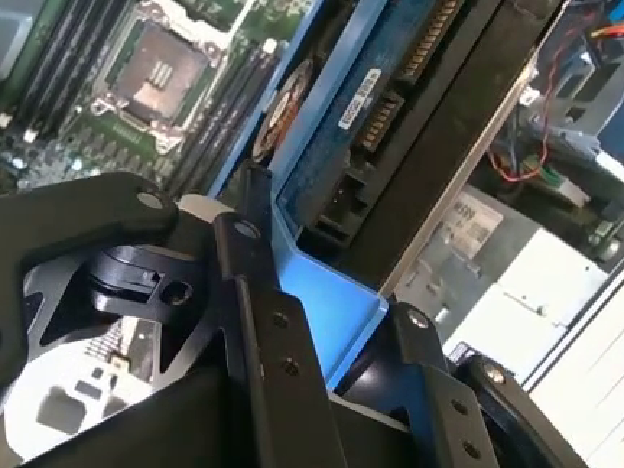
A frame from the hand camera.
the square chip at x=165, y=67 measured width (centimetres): 5.1
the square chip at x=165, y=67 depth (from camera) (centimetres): 44.1
